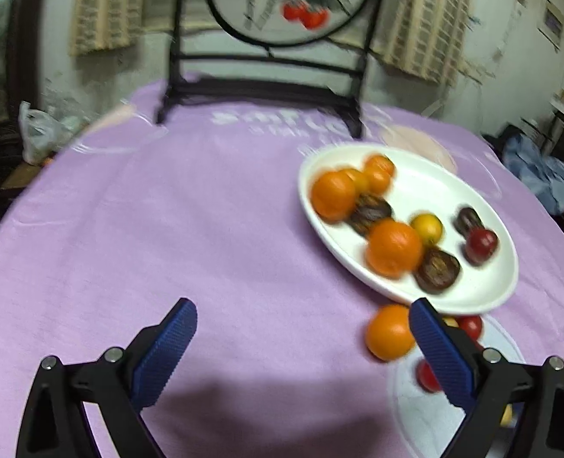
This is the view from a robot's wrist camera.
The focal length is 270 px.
If I'm looking through this camera, how far away is pixel (132, 245)?
(A) 36.8 inches (B) 3.6 inches (C) 7.8 inches (D) 16.9 inches
C
Depth estimate for pixel (124, 156), please.
(A) 83.3 inches (B) 11.3 inches (C) 21.9 inches (D) 42.7 inches
B
Which one is farther, camera-wise: pixel (355, 396) or pixel (150, 276)?
(A) pixel (355, 396) (B) pixel (150, 276)
B
I'm checking: pixel (411, 90) further than 30 inches from the camera?
(A) No (B) Yes
B
Checking: how far is pixel (317, 440) from my camera right now?
(A) 4.6 inches (B) 9.8 inches
A
Check: pixel (315, 194) nearer than 21 inches to camera?
(A) Yes (B) No
A
